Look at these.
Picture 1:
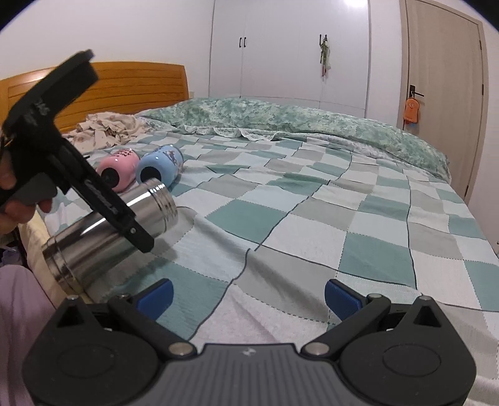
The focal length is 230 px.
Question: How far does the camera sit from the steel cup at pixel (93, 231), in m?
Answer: around 0.168m

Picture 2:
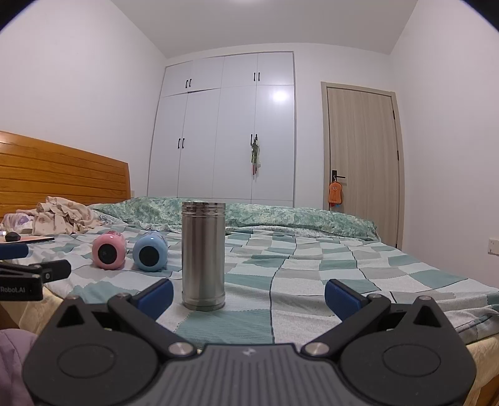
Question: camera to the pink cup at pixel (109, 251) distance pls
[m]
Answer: around 0.436m

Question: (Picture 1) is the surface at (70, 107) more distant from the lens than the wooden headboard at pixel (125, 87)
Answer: nope

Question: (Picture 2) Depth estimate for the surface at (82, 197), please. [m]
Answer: around 1.523m

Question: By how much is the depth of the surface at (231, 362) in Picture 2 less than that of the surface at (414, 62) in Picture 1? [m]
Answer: 1.209m

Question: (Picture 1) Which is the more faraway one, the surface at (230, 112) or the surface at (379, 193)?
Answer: the surface at (230, 112)

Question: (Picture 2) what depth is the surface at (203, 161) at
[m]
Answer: around 2.511m

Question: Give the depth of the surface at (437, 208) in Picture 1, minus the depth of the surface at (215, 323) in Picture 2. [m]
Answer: 0.156m

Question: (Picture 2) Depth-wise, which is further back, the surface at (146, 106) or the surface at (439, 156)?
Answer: the surface at (146, 106)

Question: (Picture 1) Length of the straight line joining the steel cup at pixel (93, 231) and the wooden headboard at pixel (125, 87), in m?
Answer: around 1.857m

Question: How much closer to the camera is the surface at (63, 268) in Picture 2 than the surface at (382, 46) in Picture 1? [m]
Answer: 1.181m

